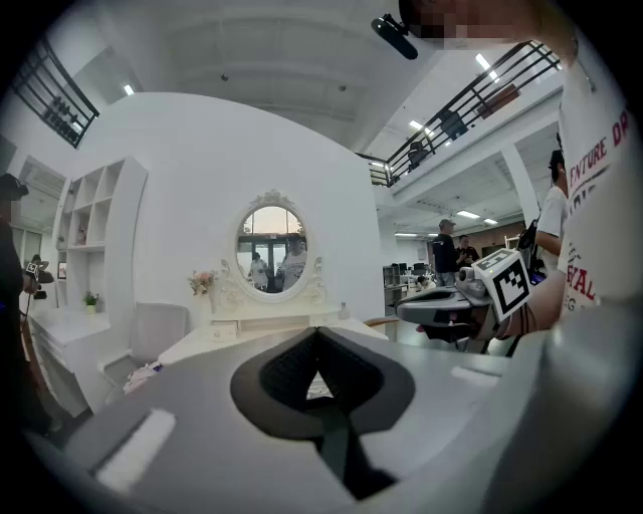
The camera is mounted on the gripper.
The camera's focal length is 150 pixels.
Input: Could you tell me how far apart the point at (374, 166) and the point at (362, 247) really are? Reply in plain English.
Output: They're about 330.7 cm apart.
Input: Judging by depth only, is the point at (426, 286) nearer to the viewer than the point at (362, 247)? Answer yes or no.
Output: no
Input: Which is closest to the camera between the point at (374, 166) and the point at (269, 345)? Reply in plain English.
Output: Going with the point at (269, 345).
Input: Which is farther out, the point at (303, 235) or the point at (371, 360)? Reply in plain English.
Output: The point at (303, 235) is further.
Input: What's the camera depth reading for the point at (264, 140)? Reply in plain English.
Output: It's about 99.5 cm away.
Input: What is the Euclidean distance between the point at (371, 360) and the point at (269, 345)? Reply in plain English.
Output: About 5.5 cm.
